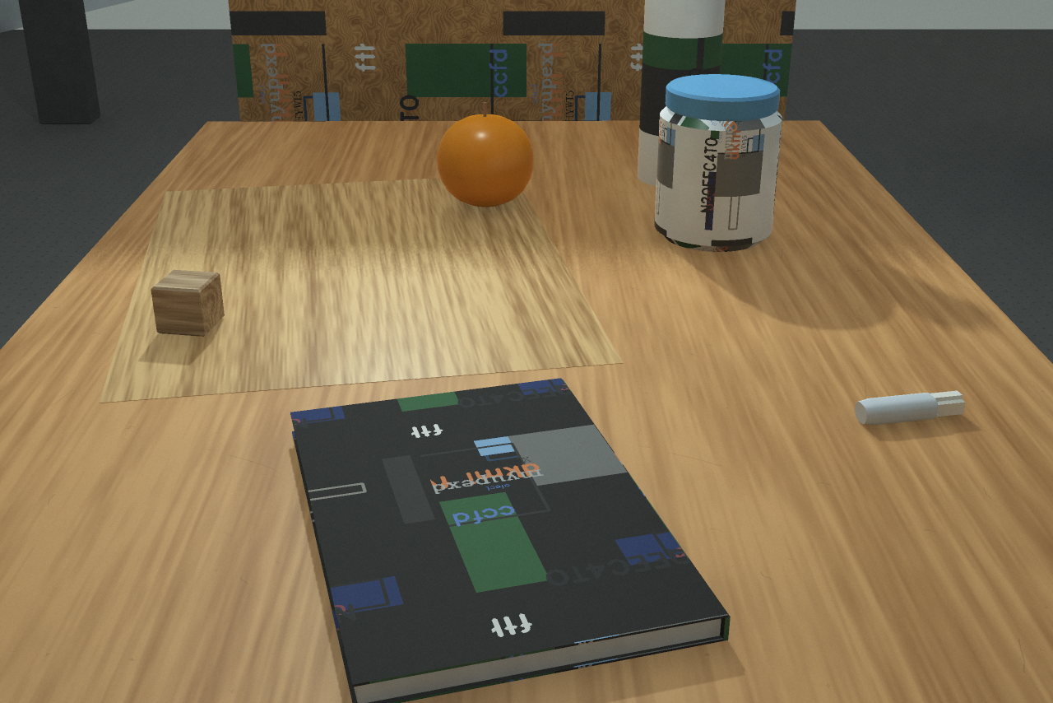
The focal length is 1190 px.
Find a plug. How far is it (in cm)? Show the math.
Pixel: (909, 407)
Opposite edges: (856, 413), (965, 402)
Apparent span = √((965 - 856)² + (413 - 402)²) = 110 px
True span ≈ 5.5 cm
Depth = focal length × true span / apparent span = 1190 × 5.5 / 110 = 59.5 cm
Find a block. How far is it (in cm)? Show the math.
Pixel: (187, 303)
Opposite edges: (153, 303), (222, 303)
Apparent span = 222 - 153 = 69 px
True span ≈ 3.8 cm
Depth = focal length × true span / apparent span = 1190 × 3.8 / 69 = 65.5 cm
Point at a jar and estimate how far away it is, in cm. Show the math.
Pixel: (717, 161)
Opposite edges: (711, 251), (724, 74)
Apparent span = √((724 - 711)² + (251 - 74)²) = 177 px
True span ≈ 12.0 cm
Depth = focal length × true span / apparent span = 1190 × 12.0 / 177 = 80.7 cm
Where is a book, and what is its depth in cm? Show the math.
Pixel: (489, 543)
Opposite edges: (321, 562), (647, 499)
Apparent span = √((647 - 321)² + (562 - 499)²) = 332 px
True span ≈ 13.6 cm
Depth = focal length × true span / apparent span = 1190 × 13.6 / 332 = 48.7 cm
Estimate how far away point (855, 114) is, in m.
3.83
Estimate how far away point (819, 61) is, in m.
4.58
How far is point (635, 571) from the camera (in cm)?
45.2
